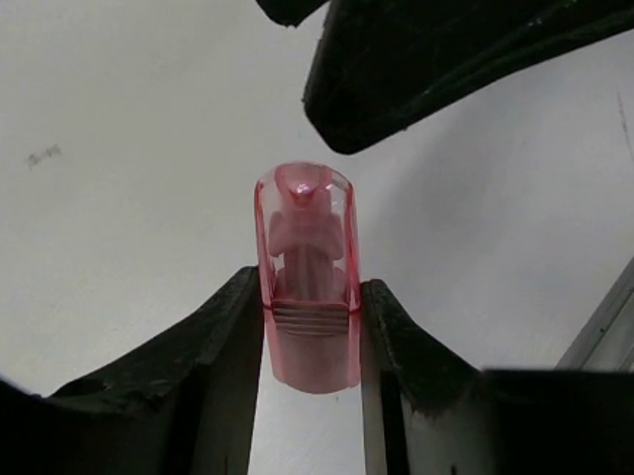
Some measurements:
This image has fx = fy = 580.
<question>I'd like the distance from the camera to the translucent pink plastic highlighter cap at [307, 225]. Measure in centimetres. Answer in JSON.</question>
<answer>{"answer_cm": 12.1}</answer>
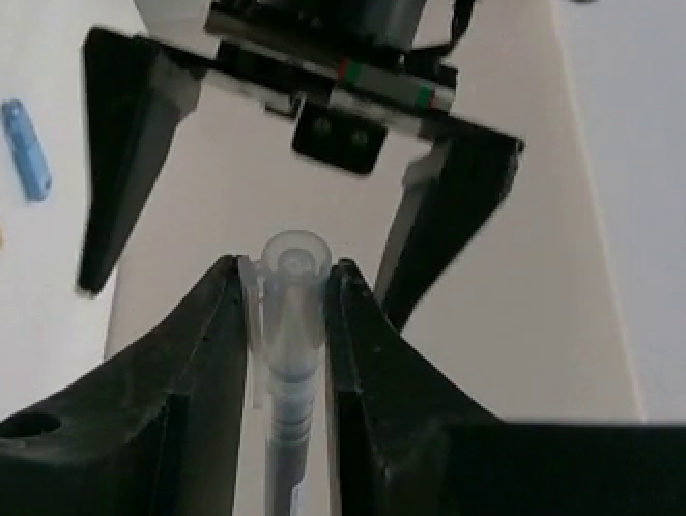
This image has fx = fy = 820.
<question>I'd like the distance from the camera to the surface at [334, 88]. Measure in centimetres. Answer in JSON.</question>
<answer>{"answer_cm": 24.6}</answer>
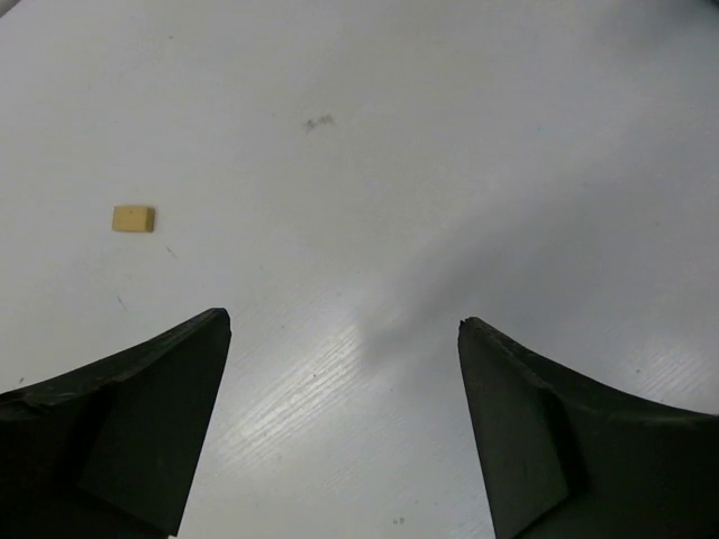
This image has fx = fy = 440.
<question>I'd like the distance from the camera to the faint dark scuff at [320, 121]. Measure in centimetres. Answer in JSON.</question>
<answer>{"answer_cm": 38.8}</answer>
